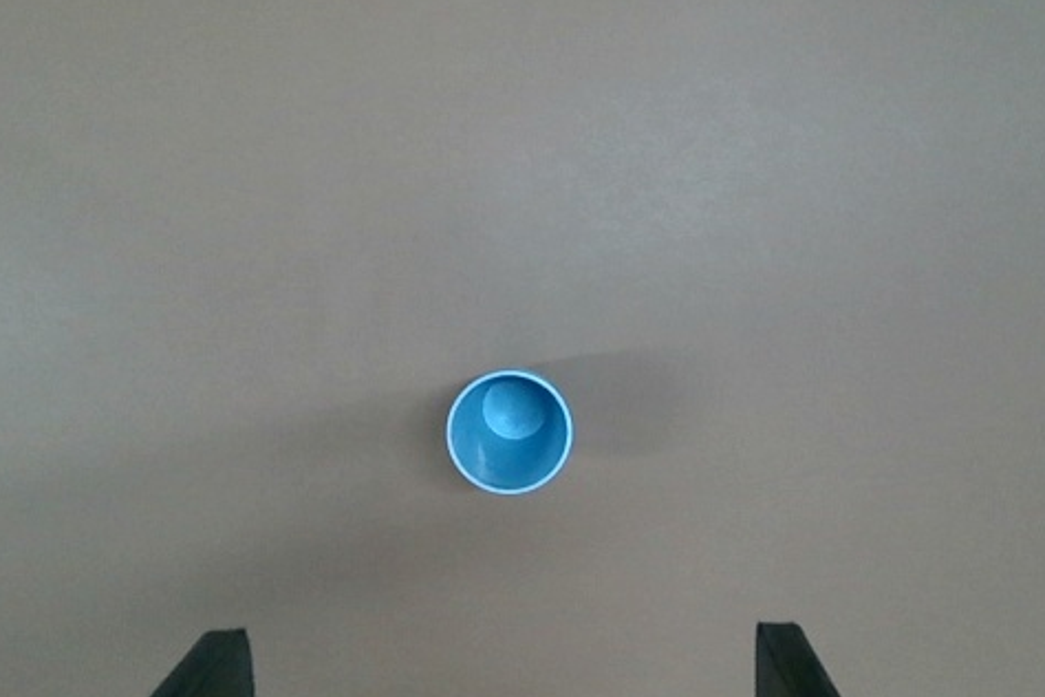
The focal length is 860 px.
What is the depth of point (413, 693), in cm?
64.9
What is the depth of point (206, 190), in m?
0.625
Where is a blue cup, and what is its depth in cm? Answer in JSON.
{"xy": [508, 424], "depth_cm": 63.1}
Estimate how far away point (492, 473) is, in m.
0.595
